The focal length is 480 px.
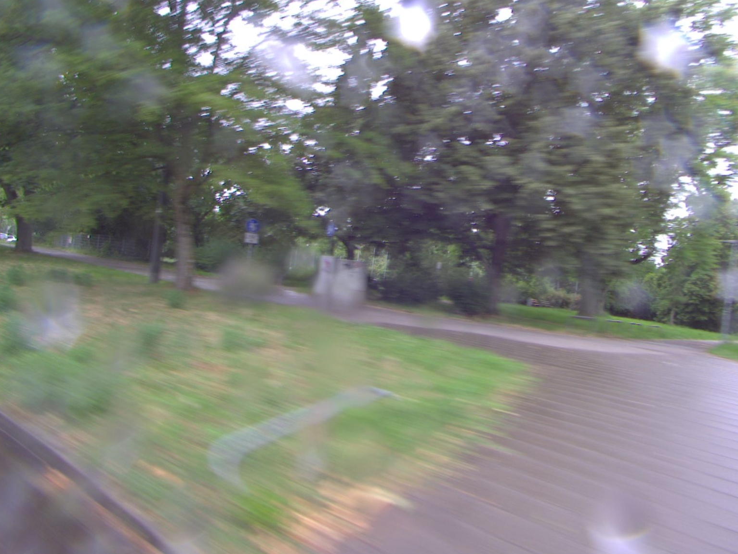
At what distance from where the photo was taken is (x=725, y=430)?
4.81m

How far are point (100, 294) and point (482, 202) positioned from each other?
9055 millimetres

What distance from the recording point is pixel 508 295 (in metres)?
45.1

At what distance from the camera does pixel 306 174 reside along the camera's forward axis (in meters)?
23.0

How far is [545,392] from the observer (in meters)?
5.93

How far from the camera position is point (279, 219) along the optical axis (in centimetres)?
2542

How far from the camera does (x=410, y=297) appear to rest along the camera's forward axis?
16921mm

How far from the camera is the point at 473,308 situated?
15.3 m

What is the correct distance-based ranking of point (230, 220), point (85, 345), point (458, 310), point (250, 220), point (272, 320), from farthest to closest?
point (230, 220) → point (250, 220) → point (458, 310) → point (272, 320) → point (85, 345)

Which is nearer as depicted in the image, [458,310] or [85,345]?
[85,345]

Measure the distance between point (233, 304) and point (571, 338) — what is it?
29.5 feet

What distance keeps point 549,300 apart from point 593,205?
41.1 metres

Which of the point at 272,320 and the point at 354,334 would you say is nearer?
the point at 354,334

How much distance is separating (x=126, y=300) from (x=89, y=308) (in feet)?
3.26

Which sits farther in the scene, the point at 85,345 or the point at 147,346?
the point at 85,345

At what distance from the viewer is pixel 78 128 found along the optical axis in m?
11.0

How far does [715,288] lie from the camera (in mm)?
45388

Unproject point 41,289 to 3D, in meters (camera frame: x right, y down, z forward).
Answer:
(-7.40, 0.28, 11.27)

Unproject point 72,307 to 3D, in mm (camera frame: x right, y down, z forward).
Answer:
(-5433, 546, 9112)

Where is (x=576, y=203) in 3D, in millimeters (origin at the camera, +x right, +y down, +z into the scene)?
(5074, -1709, 11330)

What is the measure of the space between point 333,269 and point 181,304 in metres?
8.55

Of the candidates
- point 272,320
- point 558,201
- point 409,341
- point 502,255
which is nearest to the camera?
point 409,341

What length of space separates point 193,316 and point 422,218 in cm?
741
